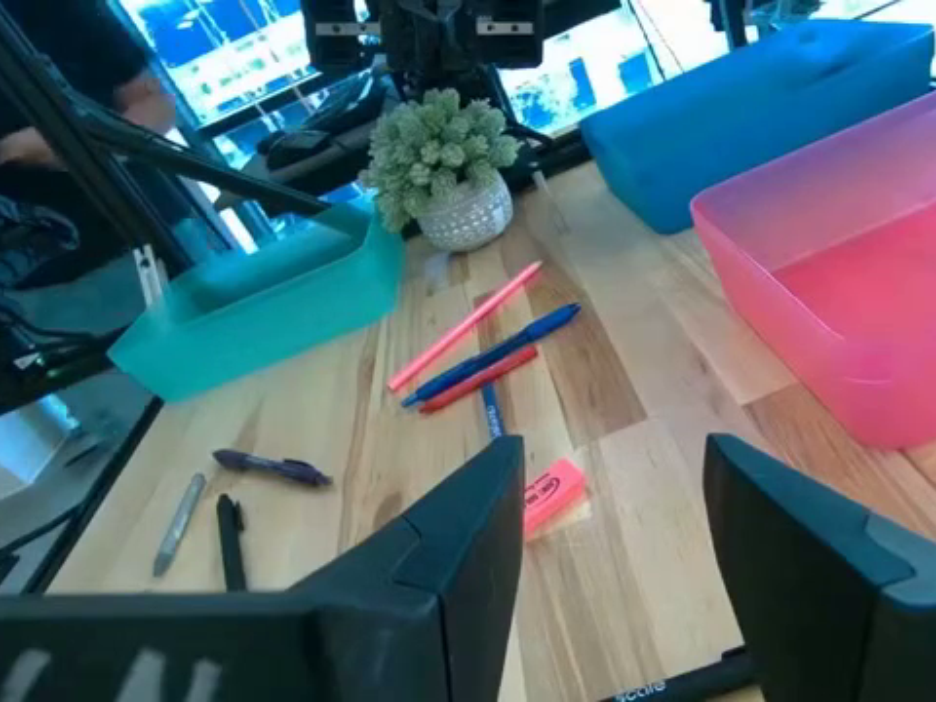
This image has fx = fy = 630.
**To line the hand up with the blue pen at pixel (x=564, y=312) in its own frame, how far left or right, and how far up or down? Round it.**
1 cm left; 8 cm down

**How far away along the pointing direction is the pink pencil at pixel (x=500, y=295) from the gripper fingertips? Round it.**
40 cm

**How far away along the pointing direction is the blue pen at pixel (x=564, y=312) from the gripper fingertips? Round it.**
33 cm

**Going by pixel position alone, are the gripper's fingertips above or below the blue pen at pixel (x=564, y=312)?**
below

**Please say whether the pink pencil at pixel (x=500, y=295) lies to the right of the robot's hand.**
no

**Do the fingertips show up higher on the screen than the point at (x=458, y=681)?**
yes

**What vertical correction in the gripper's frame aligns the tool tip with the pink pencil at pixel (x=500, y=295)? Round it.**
8 cm down

